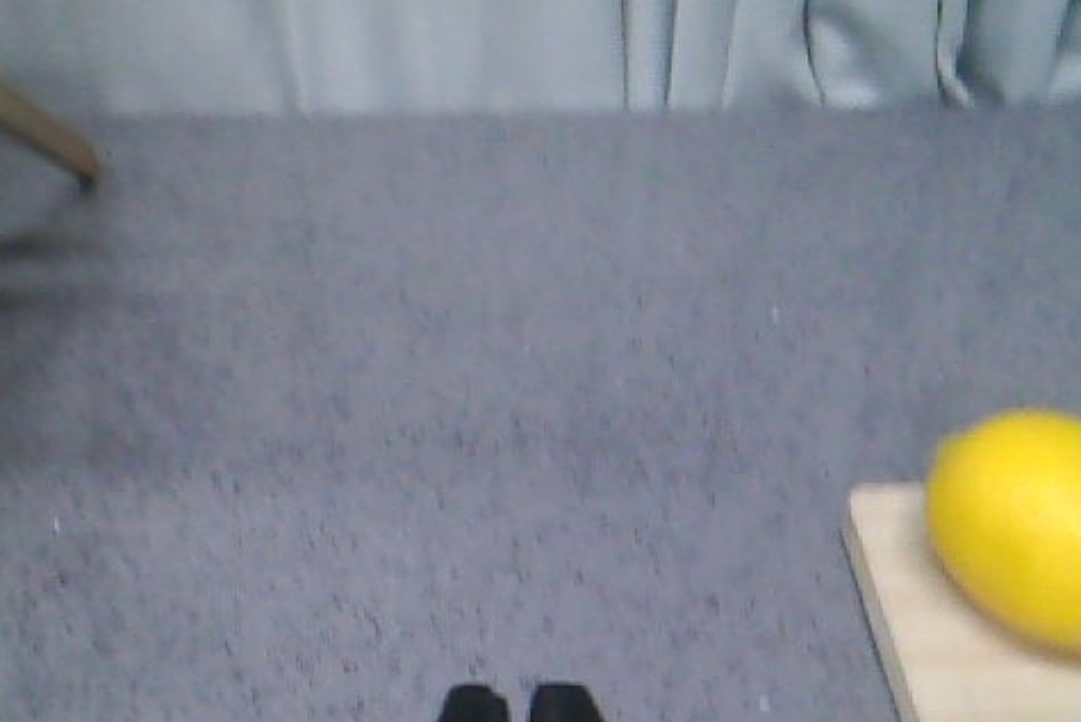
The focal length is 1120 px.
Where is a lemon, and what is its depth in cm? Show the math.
Pixel: (1057, 527)
Edge pixels: (1063, 413), (1063, 650)
Apparent span = 650 − 413 = 237 px
Actual span ≈ 7.6 cm
Distance = focal length × actual span ÷ apparent span = 1120 × 7.6 ÷ 237 = 35.9 cm
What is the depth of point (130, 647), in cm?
40.1
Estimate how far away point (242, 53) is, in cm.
65.8
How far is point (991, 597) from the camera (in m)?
0.365
